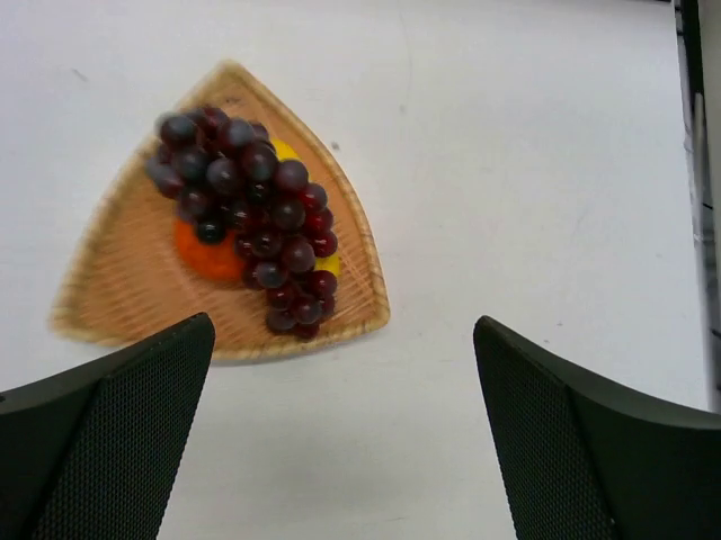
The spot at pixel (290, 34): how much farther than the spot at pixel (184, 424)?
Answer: Roughly 27.8 cm
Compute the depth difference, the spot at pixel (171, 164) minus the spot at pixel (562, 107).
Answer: Roughly -15.7 cm
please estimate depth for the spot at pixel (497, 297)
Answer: Roughly 42.0 cm
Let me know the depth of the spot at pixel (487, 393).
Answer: Roughly 13.6 cm
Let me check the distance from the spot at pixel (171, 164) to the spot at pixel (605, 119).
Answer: Roughly 42.7 cm
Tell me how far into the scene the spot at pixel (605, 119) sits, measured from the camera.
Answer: Roughly 45.9 cm
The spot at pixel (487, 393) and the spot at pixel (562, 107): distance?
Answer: Roughly 41.5 cm
